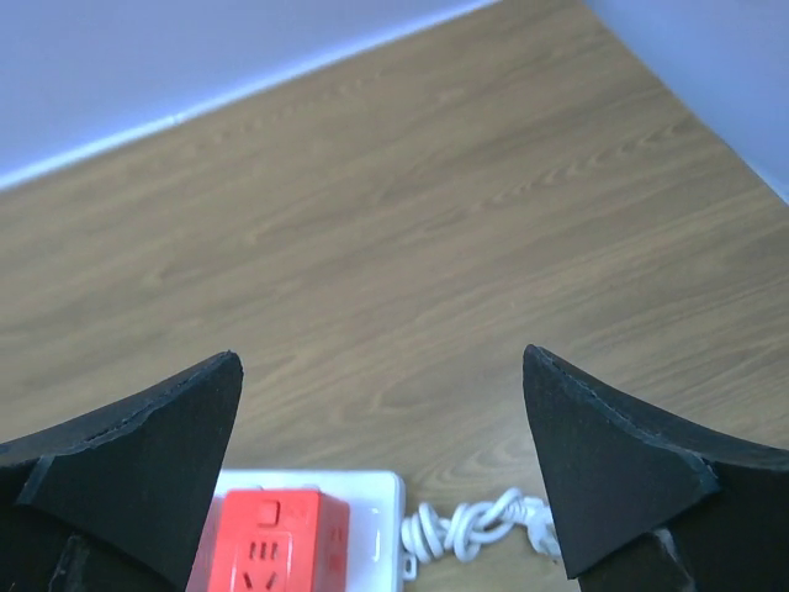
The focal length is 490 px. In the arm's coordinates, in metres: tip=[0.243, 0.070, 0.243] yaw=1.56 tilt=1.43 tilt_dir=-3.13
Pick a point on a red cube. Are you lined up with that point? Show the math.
Red cube: pixel (274, 543)
Going straight down, the gripper lands at: (457, 495)
Gap right in the picture: about -0.092 m
Gap up in the picture: about -0.035 m
Picture right, in the arm's axes = (cos(yaw), sin(yaw)) = (cos(1.56), sin(1.56)) = (0.011, 1.000)
Picture up, in the arm's axes = (-sin(yaw), cos(yaw)) = (-1.000, 0.011)
Move = gap right * picture right + gap up * picture up = -0.092 * (0.011, 1.000) + (-0.035) * (-1.000, 0.011) = (0.034, -0.092) m
Goal = tip + move = (0.243, 0.070) + (0.034, -0.092) = (0.277, -0.022) m
Length of the move = sqrt(0.034^2 + (-0.092)^2) = 0.098 m
Lined up (within 0.02 m)? 0.098 >= 0.02, so no
